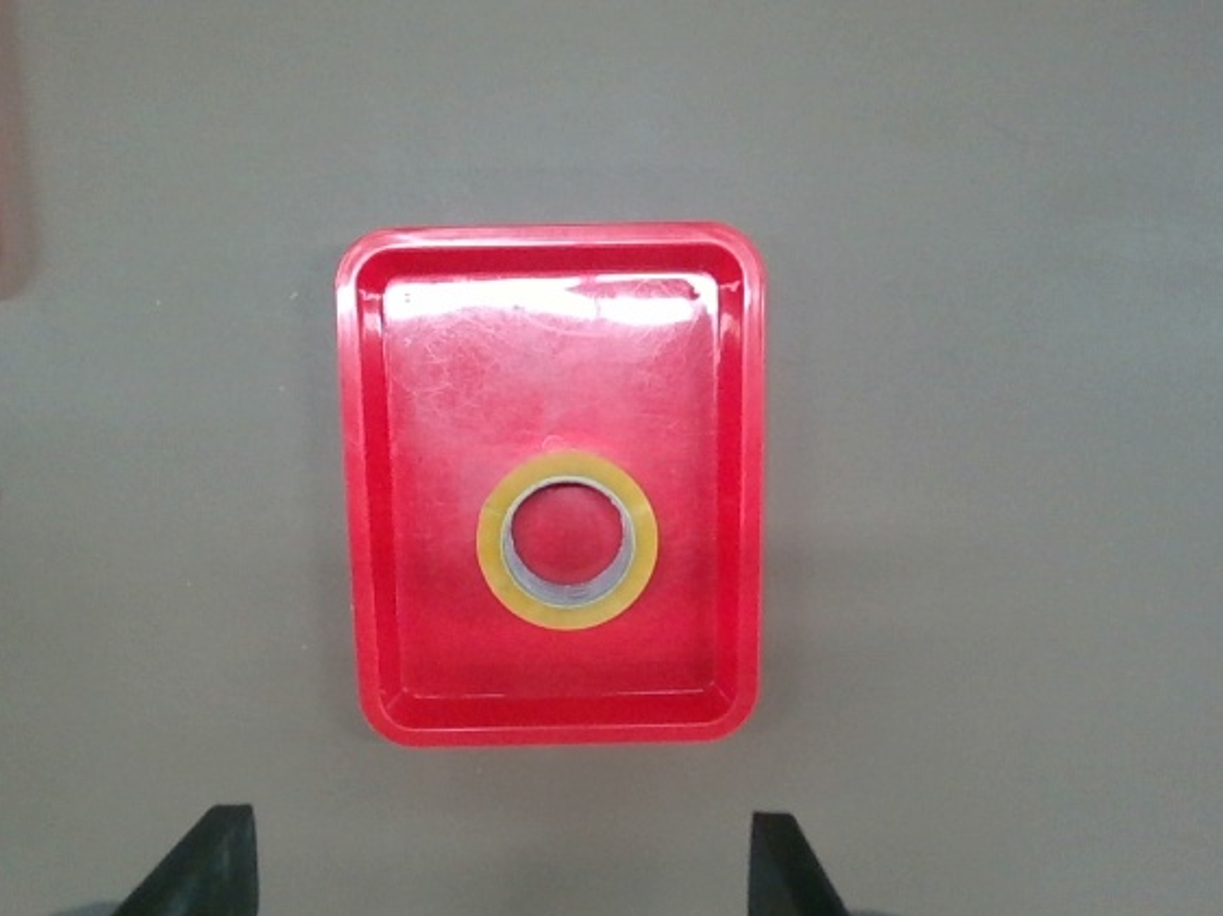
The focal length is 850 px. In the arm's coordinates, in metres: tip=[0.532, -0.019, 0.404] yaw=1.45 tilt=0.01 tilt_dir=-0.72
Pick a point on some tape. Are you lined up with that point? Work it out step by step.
Tape: pixel (564, 608)
Going straight down, the gripper lands at: (548, 540)
Offset right in the image ≈ 0.010 m
Offset up in the image ≈ -0.036 m
Image right, in the arm's axes = (cos(yaw), sin(yaw)) = (cos(1.45), sin(1.45)) = (0.121, 0.993)
Image up, in the arm's axes = (-sin(yaw), cos(yaw)) = (-0.993, 0.121)
Move = offset right × image right + offset up × image up = 0.010 × (0.121, 0.993) + (-0.036) × (-0.993, 0.121) = (0.037, 0.006) m
Goal = tip + move = (0.532, -0.019) + (0.037, 0.006) = (0.569, -0.013) m
Length of the move = √(0.037² + 0.006²) = 0.037 m
Lined up (within 0.02 m)? 0.037 ≥ 0.02, so no
